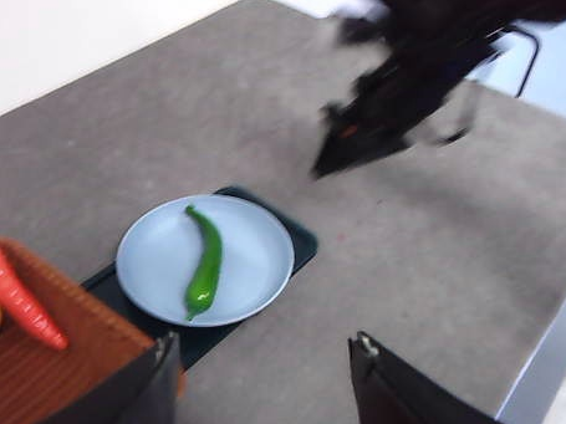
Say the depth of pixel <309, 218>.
~0.735 meters

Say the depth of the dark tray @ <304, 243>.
~0.697 meters

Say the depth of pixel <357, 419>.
~0.539 meters

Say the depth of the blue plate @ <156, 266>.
~0.659 meters

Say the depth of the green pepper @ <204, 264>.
~0.649 meters

